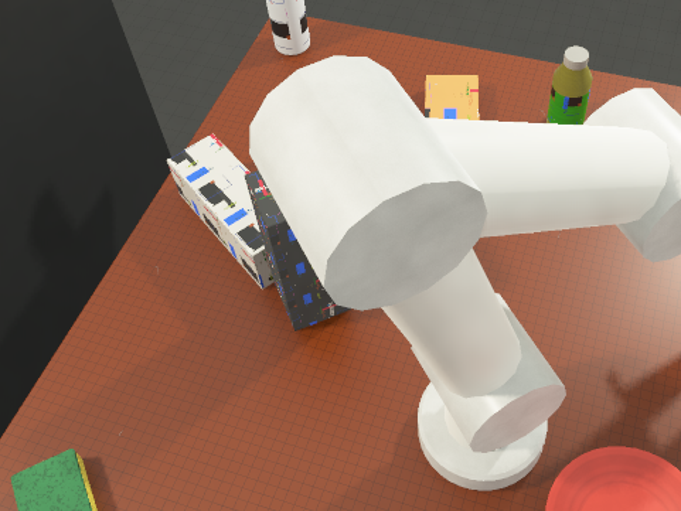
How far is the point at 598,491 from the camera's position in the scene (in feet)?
2.717

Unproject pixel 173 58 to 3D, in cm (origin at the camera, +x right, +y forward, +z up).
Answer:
(-45.3, 229.3, 53.5)

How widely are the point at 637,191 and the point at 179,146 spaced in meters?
1.628

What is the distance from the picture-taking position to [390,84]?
1.577 feet

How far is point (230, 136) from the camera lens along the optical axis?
116.2 cm

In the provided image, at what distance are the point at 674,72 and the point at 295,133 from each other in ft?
6.253

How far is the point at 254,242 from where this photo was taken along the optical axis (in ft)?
3.164

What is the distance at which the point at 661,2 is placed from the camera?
2259 millimetres

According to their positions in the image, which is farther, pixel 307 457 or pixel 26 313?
pixel 26 313

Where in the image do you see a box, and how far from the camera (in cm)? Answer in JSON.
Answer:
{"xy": [222, 201], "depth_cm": 100.4}

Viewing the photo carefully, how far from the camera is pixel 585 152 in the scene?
1.871ft

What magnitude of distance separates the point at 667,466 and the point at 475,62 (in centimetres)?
63.7

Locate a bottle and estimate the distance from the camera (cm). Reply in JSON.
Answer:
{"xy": [571, 88], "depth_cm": 103.5}

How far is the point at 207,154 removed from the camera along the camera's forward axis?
1050 millimetres

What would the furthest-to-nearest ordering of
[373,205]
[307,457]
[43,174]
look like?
[43,174] → [307,457] → [373,205]

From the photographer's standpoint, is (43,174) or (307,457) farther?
(43,174)

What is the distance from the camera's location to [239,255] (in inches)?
39.66

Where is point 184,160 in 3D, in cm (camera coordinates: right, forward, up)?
(-19.2, 104.8, 11.8)

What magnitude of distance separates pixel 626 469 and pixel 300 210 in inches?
21.46
